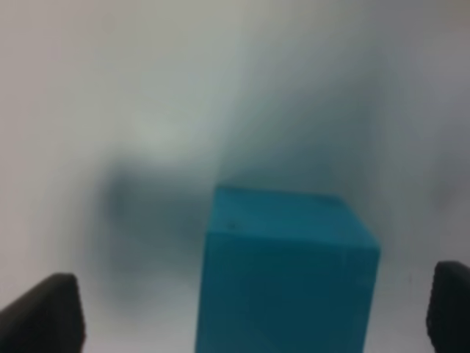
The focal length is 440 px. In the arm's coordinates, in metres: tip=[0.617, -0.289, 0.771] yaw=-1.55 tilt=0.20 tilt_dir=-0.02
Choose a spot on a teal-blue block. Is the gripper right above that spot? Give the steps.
Teal-blue block: pixel (286, 271)
Spot straight below the gripper: (250, 293)
Error right in the picture ≈ 0.007 m
Error up in the picture ≈ 0.013 m
Picture right, in the arm's axes = (cos(yaw), sin(yaw)) = (cos(-1.55), sin(-1.55)) = (0.021, -1.000)
Picture up, in the arm's axes = (-sin(yaw), cos(yaw)) = (1.000, 0.021)
Move = error right × picture right + error up × picture up = 0.007 × (0.021, -1.000) + 0.013 × (1.000, 0.021) = (0.013, -0.007) m
Goal = tip + move = (0.617, -0.289) + (0.013, -0.007) = (0.630, -0.296) m
Length of the move = √(0.013² + (-0.007)²) = 0.015 m
Lined up (within 0.02 m)? 0.015 < 0.02, so yes
